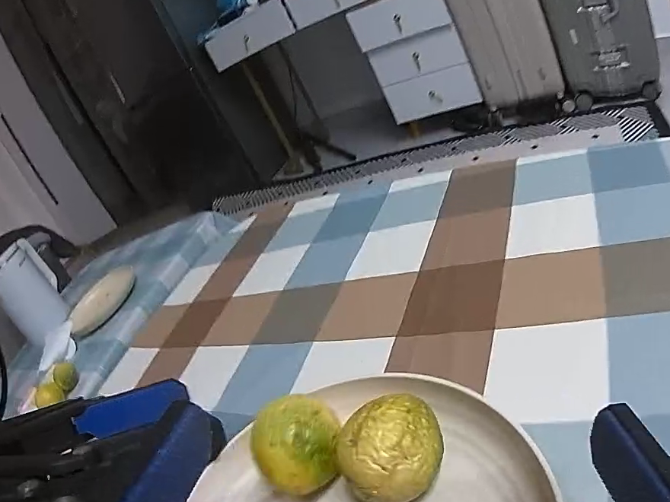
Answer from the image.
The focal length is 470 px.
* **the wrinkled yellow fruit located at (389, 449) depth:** 0.185 metres
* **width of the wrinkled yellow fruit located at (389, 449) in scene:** 0.047 metres
